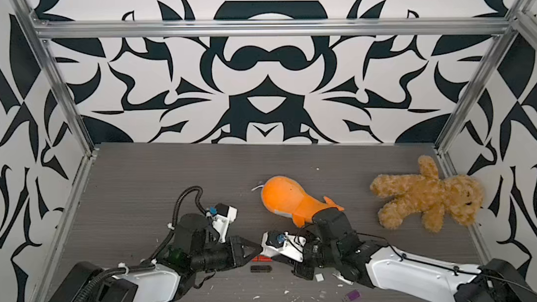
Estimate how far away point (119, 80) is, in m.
1.076
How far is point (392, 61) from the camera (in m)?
1.036
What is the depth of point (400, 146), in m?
1.262
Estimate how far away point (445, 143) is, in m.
1.233
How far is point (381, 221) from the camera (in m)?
0.998
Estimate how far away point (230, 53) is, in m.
1.022
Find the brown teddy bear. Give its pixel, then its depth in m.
(458, 198), 1.000 m
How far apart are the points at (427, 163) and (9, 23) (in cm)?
110.8
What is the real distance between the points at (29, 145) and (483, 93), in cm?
125.3
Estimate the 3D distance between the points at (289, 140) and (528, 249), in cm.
71.4
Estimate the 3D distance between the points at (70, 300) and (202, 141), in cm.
83.0
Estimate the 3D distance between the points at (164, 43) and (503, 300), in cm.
91.4
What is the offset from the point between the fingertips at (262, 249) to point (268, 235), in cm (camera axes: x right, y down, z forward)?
1.1, -4.7, -10.4
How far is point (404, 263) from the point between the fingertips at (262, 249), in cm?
35.4
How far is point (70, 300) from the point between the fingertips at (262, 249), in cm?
47.0
